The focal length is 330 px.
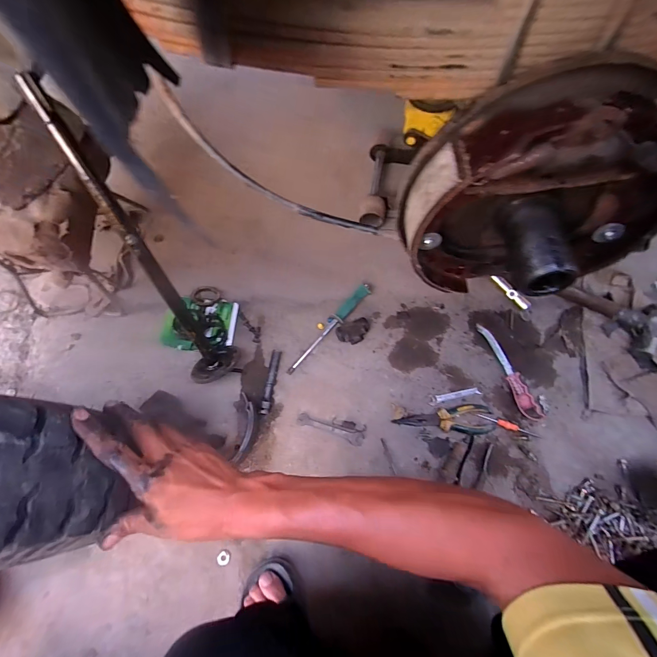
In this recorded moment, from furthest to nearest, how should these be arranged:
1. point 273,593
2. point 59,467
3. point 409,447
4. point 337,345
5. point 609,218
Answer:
1. point 337,345
2. point 409,447
3. point 273,593
4. point 609,218
5. point 59,467

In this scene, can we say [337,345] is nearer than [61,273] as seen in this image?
No

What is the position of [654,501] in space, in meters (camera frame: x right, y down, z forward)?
(0.561, 0.298, 0.563)

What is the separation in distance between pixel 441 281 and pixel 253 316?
45.6 cm

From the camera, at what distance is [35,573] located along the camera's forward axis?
0.547 m

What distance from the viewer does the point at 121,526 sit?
315 mm

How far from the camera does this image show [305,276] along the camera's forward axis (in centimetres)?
75.0

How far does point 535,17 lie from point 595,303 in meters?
0.635

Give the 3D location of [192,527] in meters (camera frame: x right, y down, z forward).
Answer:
(-0.125, 0.182, 0.300)

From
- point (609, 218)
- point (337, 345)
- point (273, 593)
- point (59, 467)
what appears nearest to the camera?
point (59, 467)

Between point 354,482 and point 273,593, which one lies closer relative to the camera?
point 354,482

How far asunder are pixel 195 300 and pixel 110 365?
0.713 ft

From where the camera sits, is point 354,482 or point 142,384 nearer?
point 354,482

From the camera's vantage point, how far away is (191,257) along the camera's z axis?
778 millimetres

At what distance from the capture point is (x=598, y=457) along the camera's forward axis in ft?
2.037

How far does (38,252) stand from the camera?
509mm

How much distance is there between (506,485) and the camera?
60.6 centimetres

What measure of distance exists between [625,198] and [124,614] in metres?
0.890

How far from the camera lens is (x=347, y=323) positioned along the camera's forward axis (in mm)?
689

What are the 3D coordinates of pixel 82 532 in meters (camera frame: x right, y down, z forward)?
(-0.218, 0.181, 0.289)

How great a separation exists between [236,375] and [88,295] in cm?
38.5

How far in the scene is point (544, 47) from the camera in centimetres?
26.2

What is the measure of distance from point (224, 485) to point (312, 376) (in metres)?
0.370
